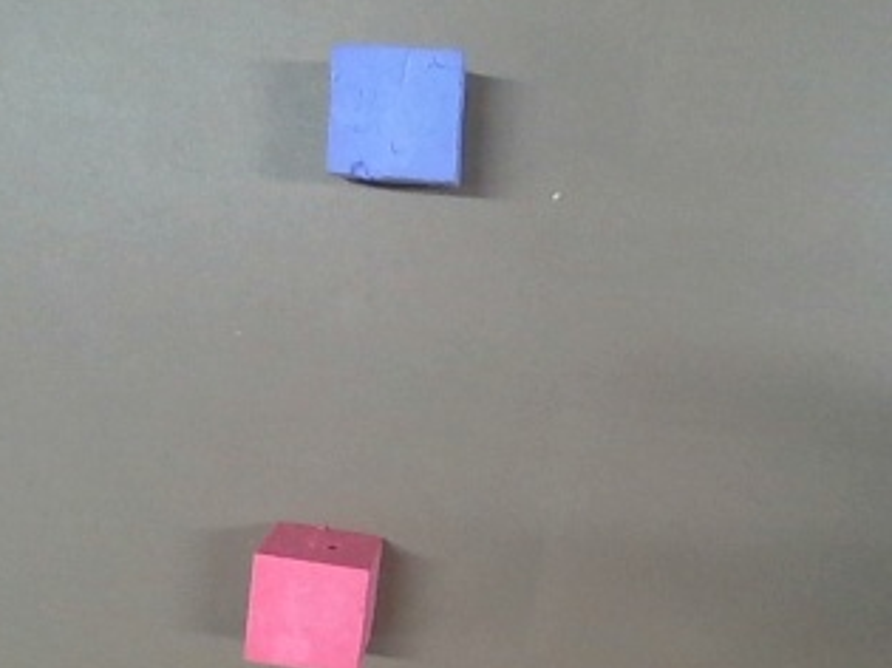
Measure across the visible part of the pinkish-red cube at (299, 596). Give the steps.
Physical size: about 6.5 cm
Edge pixels: (250, 589), (376, 609)
Size in pixels = sqrt((376 - 250)^2 + (609 - 589)^2) = 128 px
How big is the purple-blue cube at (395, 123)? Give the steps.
Physical size: about 6.2 cm
Edge pixels: (392, 186), (399, 47)
Size in pixels = sqrt((399 - 392)^2 + (186 - 47)^2) = 139 px
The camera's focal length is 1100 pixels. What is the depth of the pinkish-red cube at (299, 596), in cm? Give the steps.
Distance = focal length * physical size / size in pixels = 1100 * 6.5 / 128 = 55.9 cm
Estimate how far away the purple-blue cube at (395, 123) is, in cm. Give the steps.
Distance = focal length * physical size / size in pixels = 1100 * 6.2 / 139 = 49.1 cm
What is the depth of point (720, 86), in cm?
55.4
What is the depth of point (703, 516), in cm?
59.9
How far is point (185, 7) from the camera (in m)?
0.556
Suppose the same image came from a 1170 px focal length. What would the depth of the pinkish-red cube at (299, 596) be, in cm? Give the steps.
Distance = focal length * physical size / size in pixels = 1170 * 6.5 / 128 = 59.4 cm
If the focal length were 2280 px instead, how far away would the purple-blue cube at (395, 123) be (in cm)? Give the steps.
Distance = focal length * physical size / size in pixels = 2280 * 6.2 / 139 = 101.7 cm
